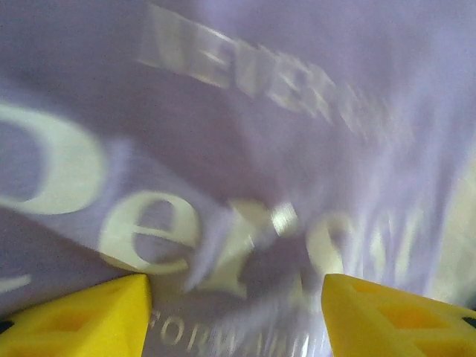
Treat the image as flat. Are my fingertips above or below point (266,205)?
below
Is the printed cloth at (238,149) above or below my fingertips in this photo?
above
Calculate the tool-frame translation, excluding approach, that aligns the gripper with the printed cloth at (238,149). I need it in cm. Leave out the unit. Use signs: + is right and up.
[0.1, 4.0]
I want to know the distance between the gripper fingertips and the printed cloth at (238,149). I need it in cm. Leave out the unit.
4.5
